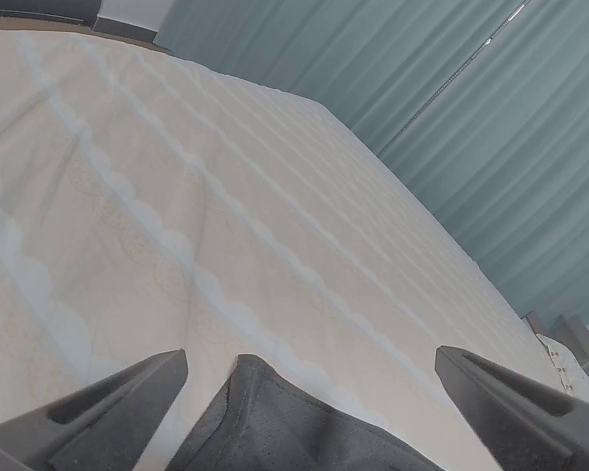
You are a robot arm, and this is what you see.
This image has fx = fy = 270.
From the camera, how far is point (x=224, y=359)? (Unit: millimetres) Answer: 131mm
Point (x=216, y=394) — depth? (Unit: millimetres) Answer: 115mm
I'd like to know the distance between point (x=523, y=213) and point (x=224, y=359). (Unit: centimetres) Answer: 151.8cm
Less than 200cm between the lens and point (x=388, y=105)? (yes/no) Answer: yes
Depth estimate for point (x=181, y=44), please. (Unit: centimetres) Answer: 154.4cm
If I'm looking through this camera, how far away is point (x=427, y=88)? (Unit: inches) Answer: 42.1in
